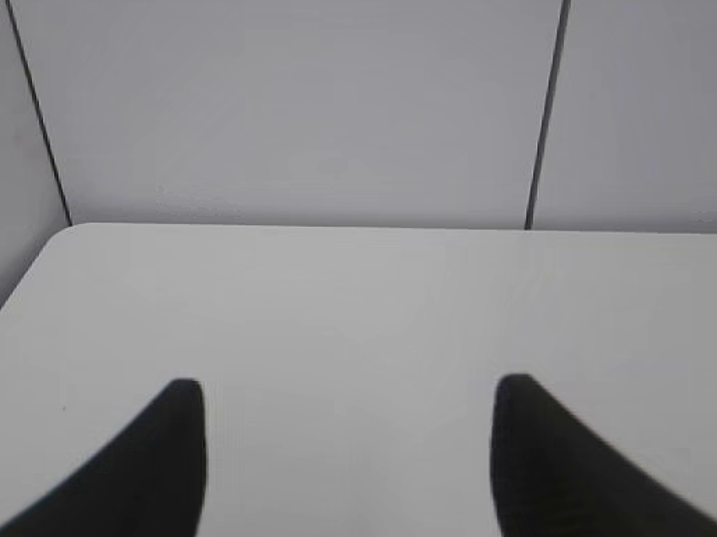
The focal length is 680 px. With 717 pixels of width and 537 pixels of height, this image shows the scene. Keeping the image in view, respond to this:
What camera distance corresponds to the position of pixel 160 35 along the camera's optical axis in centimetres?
51.6

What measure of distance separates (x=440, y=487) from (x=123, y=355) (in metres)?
0.223

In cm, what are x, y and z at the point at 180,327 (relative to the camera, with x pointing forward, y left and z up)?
(47.6, 12.4, -4.1)

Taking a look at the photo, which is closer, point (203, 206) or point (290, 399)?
point (290, 399)

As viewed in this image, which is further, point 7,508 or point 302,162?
point 302,162

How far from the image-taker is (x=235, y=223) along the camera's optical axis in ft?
2.010

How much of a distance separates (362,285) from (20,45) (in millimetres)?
329

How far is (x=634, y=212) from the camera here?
59.8 cm

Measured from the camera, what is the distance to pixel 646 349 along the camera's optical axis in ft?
1.511

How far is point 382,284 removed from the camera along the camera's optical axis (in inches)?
20.27

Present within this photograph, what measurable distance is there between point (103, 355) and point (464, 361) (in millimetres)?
237

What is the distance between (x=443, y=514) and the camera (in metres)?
0.362

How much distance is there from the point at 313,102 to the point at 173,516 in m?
0.469

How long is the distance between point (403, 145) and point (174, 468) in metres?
0.480

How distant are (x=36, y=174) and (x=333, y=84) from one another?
261 mm

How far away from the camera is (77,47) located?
52.4 cm

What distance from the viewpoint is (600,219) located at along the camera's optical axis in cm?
60.2

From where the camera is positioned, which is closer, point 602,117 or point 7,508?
point 7,508

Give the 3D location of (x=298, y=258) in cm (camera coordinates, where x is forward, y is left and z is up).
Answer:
(54.2, 4.8, 0.8)

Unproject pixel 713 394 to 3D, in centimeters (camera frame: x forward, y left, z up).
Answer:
(43.1, -21.5, -7.6)

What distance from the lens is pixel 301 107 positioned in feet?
1.797
